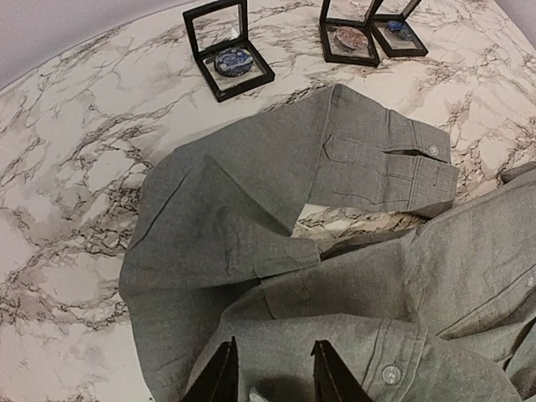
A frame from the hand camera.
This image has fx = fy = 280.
1. To point the jaws dead-on at the white button located at <391, 374>, how much should they move horizontally and vertically in the end effector's frame?
[A] right by 68 mm, then up by 59 mm
[B] left by 68 mm, then up by 59 mm
[C] right by 68 mm, then down by 59 mm
[D] left by 68 mm, then down by 59 mm
C
2. How far to go forward till I'm level with the white button located at <391, 374>?
[A] 61 mm
[B] 35 mm
[C] 105 mm
[D] 20 mm
D
3. In 3D, how far are the fingertips from the garment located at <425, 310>?
[A] 201 mm
[B] 426 mm
A
